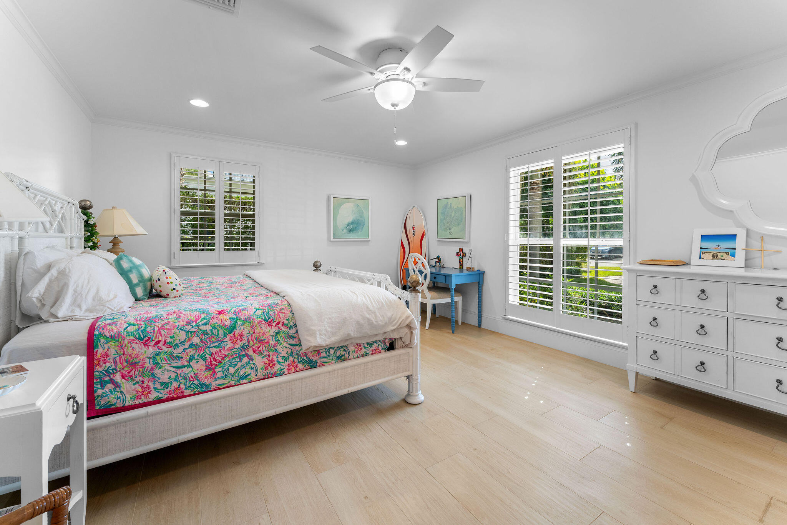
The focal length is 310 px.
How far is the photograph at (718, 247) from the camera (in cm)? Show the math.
Endpoints: (692, 246), (745, 246)
Real size ≈ 40.4 cm
Size in the image = 745 - 692 = 53 px
Distance from the camera = focal length · real size / size in the image = 310 · 40.4 / 53 = 236.3 cm
